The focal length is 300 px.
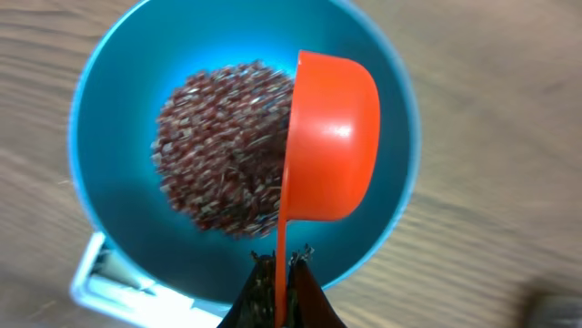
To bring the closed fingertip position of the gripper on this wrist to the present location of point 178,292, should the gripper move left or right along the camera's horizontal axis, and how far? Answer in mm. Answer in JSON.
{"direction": "left", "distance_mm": 48}

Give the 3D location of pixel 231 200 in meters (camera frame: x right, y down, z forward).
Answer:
(-0.036, 0.024, 0.185)

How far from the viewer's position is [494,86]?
0.282 m

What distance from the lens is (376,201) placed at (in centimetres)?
16.5

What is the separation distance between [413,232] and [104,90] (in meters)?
0.246

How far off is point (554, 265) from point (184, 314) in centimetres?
32.3

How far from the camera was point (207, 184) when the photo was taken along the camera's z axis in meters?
0.183

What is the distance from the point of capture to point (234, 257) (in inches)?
7.05

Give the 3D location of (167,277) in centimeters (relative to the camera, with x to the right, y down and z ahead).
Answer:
(-5.5, 5.2, 13.3)

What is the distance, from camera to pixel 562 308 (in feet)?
0.753

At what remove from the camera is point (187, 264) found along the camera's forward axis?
154 millimetres

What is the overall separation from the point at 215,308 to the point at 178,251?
0.074 metres

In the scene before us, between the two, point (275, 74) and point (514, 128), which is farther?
point (514, 128)

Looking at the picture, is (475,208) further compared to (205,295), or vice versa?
(475,208)

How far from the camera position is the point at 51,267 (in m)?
0.214

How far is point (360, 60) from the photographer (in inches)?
6.71

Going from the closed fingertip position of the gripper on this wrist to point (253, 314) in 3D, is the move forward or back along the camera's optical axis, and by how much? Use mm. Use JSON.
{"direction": "back", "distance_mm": 36}

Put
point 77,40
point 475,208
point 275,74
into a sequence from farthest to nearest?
1. point 475,208
2. point 77,40
3. point 275,74

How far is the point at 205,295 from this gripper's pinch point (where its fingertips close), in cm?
5.8

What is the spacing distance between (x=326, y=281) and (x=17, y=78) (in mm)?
270

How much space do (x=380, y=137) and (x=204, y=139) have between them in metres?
0.107

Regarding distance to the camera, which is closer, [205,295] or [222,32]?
[205,295]

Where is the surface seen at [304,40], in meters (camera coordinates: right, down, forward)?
(0.010, -0.076, 0.183)

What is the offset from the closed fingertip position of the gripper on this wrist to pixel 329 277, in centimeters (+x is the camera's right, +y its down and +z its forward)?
(2.0, 2.0, 4.7)

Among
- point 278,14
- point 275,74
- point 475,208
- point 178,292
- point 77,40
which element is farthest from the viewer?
point 475,208

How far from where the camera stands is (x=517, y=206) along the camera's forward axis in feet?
0.888

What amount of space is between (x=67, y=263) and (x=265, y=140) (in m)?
0.174
